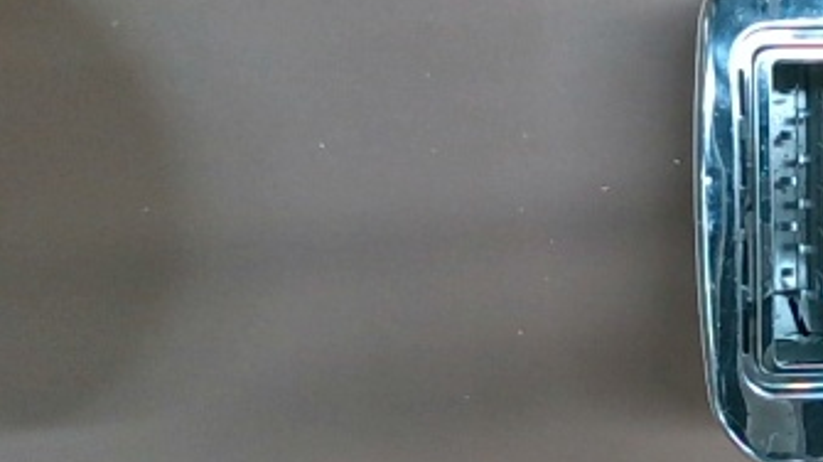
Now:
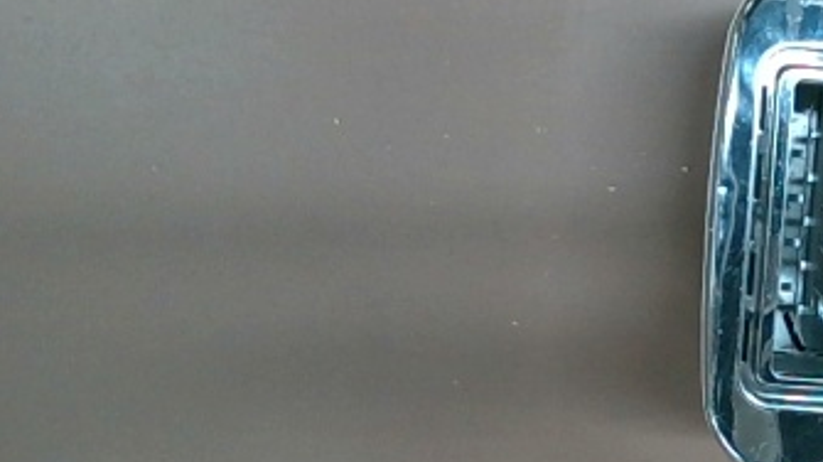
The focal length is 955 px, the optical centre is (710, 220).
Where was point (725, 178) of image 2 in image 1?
[710, 167]
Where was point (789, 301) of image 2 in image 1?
[793, 286]
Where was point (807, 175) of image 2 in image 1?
[798, 157]
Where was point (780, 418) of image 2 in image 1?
[789, 408]
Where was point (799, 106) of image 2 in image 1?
[781, 87]
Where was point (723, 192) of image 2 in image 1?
[709, 182]
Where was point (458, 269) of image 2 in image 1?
[458, 283]
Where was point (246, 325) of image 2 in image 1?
[252, 358]
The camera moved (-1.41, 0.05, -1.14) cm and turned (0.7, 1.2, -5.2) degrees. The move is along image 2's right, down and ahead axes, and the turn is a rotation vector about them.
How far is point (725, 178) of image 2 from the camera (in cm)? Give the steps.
Same point in image 1: (710, 167)
Lens distortion: small
Corrected for the turn = (710, 167) rotated by (-0.7, -1.2, 5.2) degrees = (694, 178)
Parallax in x = 694 - 725 = -31 px
Pixels from centre = 694 - 710 = -16 px
Depth = (focal length · move right - pixels from centre · move ahead) / parallax = (955 · (-1.41) - (-16) · (-1.14)) / (-31) = (-1346.55 - 18.24) / (-31) = -1364.79 / (-31) = 44.0 cm
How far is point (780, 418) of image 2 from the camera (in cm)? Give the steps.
Same point in image 1: (789, 408)
Lens distortion: small
Corrected for the turn = (789, 408) rotated by (-0.7, -1.2, 5.2) degrees = (751, 425)
Parallax in x = 751 - 780 = -29 px
Pixels from centre = 751 - 710 = 41 px
Depth = (focal length · move right - pixels from centre · move ahead) / parallax = (955 · (-1.41) - 41 · (-1.14)) / (-29) = (-1346.55 - (-46.74)) / (-29) = -1299.81 / (-29) = 44.8 cm
